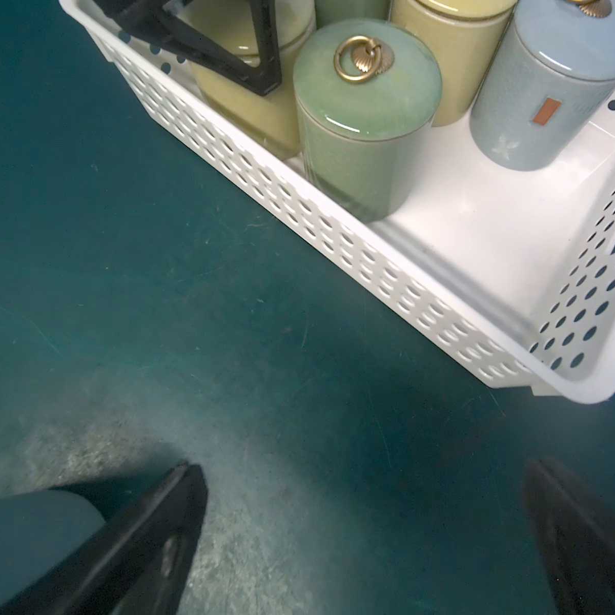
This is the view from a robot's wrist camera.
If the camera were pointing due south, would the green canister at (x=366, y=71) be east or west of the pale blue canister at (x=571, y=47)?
east

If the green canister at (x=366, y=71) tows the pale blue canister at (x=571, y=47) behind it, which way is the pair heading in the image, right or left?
left

